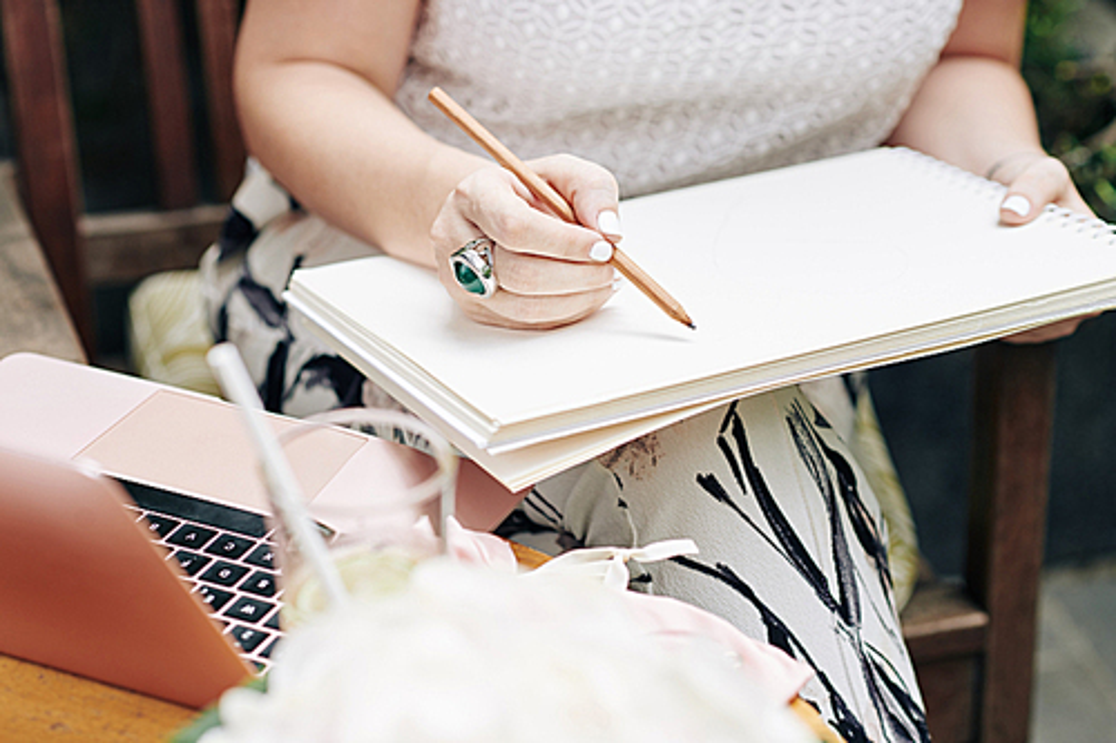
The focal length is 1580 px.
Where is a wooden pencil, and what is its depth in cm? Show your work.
Location: (556, 201)
Opposite edges: (431, 90), (695, 326)
Span in pixels = √((695 − 431)² + (326 − 90)²) = 354 px
Real span ≈ 18.6 cm
Distance from the camera = focal length × real span / span in pixels = 1580 × 18.6 / 354 = 83.0 cm
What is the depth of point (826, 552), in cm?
86.2
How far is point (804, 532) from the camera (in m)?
0.86
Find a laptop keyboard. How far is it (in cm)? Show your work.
Location: (219, 563)
Opposite edges: (126, 480), (277, 641)
Span in pixels = √((277 − 126)² + (641 − 480)²) = 221 px
Real span ≈ 10.2 cm
Distance from the camera = focal length × real span / span in pixels = 1580 × 10.2 / 221 = 72.9 cm
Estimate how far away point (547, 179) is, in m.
0.86
